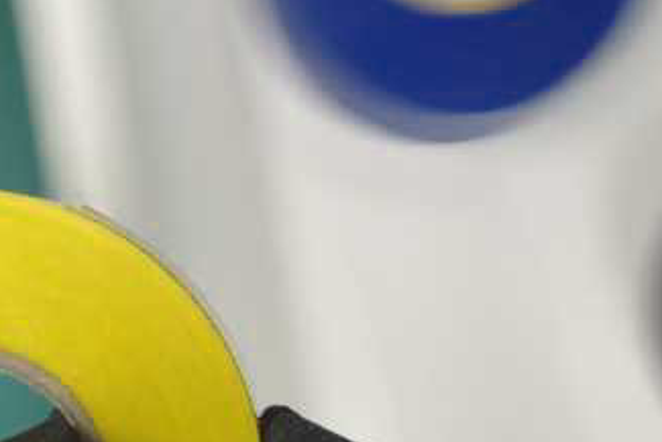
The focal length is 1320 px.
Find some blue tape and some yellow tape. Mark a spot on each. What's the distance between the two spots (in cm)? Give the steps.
Blue tape: pixel (430, 74), depth ≈ 24.2 cm
Yellow tape: pixel (17, 278), depth ≈ 14.1 cm
Offset in the image plane ≈ 7.6 cm
Depth offset = 24.2 − 14.1 = 10.1 cm
Distance = √(offset in the image plane² + depth offset²) = √(7.6² + 10.1²) = 12.6 cm
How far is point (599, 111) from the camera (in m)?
0.27
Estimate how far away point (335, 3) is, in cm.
24.1
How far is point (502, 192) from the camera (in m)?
0.26
